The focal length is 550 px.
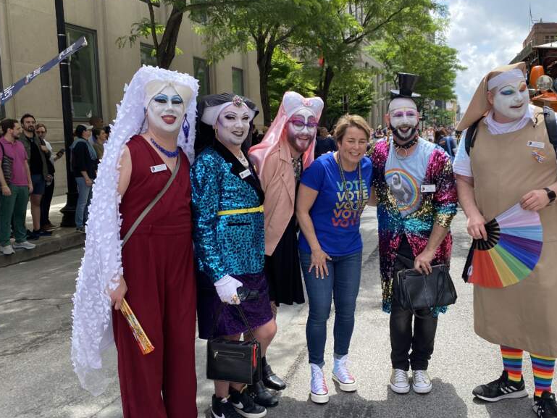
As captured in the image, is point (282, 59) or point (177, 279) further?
point (282, 59)

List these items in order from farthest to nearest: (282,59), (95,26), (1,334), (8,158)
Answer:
(282,59) → (95,26) → (8,158) → (1,334)

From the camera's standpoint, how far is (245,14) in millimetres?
10357

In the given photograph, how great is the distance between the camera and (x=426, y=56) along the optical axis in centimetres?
2932

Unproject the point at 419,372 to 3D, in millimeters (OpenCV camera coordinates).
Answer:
(914, 1063, 3556)

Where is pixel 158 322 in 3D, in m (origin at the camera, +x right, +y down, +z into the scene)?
(-0.59, 0.56, 2.78)

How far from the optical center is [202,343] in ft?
15.2

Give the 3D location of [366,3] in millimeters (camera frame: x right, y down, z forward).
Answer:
(2960, -6859, 18282)

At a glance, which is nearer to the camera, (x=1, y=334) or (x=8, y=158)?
(x=1, y=334)

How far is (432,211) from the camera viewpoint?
3336mm

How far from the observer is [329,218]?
3383 millimetres

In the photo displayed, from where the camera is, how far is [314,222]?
3.42 meters

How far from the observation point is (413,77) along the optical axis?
10.9ft

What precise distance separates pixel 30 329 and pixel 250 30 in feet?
28.6

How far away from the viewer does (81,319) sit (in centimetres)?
278

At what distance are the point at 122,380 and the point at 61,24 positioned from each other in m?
8.62

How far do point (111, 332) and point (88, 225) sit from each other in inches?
23.0

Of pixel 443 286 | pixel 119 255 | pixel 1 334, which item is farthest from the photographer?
pixel 1 334

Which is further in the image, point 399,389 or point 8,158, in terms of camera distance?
point 8,158

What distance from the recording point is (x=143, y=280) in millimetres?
2721

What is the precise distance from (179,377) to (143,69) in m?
1.59

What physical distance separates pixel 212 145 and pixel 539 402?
2366 mm

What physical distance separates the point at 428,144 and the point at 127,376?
2.16 metres
